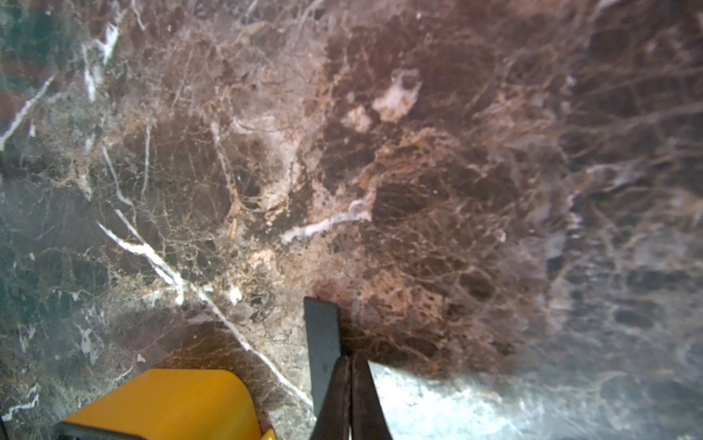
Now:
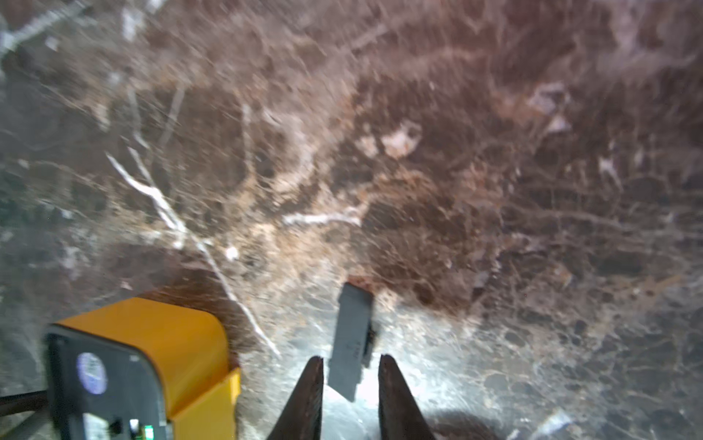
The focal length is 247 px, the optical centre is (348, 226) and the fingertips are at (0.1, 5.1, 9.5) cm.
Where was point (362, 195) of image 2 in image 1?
[365, 182]
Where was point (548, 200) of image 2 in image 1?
[630, 103]
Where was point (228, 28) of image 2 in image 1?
[177, 47]
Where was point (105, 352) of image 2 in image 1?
out of view
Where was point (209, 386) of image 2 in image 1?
out of view
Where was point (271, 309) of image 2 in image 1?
[292, 350]
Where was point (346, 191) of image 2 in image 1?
[345, 183]
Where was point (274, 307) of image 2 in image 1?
[295, 348]
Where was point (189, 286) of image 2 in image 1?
[200, 343]
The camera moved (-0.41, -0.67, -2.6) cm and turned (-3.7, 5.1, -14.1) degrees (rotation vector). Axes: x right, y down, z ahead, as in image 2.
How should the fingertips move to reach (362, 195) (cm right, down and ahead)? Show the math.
Match in image 1: (365, 182)
Lens distortion: small
Without the rotation = (365, 182) rotated by (3.7, -5.1, 14.1) degrees = (356, 169)
Parallax in y = 169 - 195 = -26 px
Pixels from centre = 169 - 226 = -57 px
Depth = (focal length * move down - pixels from centre * move ahead) / parallax = (247 * (-0.67) - (-57) * (-2.6)) / (-26) = (-165.49 - 148.2) / (-26) = -313.69 / (-26) = 12.1 cm
Right of the camera = (x - centre x) * depth / focal length = (362 - 348) * 12.1 / 247 = 0.7 cm
Down from the camera = (y - centre y) * depth / focal length = (195 - 226) * 12.1 / 247 = -1.5 cm
Offset = (right, down, depth) - fingertips = (0.7, -1.5, 12.1) - (0.1, 5.1, 9.5) = (0.6, -6.6, 2.6) cm
Between the fingers? no
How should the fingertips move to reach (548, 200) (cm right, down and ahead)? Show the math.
Match in image 1: (630, 103)
Lens distortion: small
Without the rotation = (630, 103) rotated by (3.7, -5.1, 14.1) degrees = (611, 161)
Parallax in x = 611 - 548 = 63 px
Pixels from centre = 611 - 348 = 263 px
Depth = (focal length * move right - pixels from centre * move ahead) / parallax = (247 * (-0.41) - 263 * (-2.6)) / 63 = (-101.27 - (-683.8)) / 63 = 582.53 / 63 = 9.2 cm
Right of the camera = (x - centre x) * depth / focal length = (548 - 348) * 9.2 / 247 = 7.4 cm
Down from the camera = (y - centre y) * depth / focal length = (200 - 226) * 9.2 / 247 = -1.0 cm
Offset = (right, down, depth) - fingertips = (7.4, -1.0, 9.2) - (0.1, 5.1, 9.5) = (7.3, -6.1, -0.3) cm
Between the fingers? no
